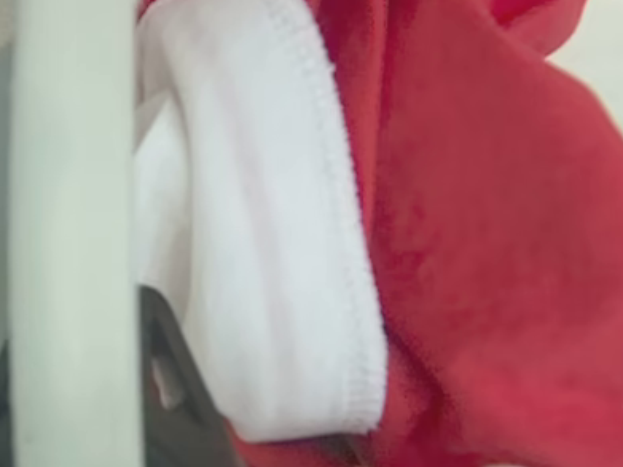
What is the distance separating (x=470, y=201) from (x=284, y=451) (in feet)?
0.170

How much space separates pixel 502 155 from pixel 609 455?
52 mm

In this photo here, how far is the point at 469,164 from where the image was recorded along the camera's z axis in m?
0.134

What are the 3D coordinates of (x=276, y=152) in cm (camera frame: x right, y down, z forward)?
(-0.6, -1.3, 12.7)

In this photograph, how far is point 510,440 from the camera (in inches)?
5.27

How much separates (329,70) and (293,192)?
0.065ft

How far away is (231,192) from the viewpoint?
125 mm

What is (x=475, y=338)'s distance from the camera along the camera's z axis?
0.443ft

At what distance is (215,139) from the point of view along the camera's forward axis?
12.5cm

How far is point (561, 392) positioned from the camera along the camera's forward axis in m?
0.136

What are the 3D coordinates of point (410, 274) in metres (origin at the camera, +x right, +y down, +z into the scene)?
(0.016, 0.007, 0.138)

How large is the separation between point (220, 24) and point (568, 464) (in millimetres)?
89

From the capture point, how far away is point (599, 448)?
0.457ft

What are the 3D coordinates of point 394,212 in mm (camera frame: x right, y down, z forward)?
(13, -3, 138)

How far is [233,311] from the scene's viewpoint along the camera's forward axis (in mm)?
125

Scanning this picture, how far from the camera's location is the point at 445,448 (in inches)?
5.46

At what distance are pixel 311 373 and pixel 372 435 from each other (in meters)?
0.019
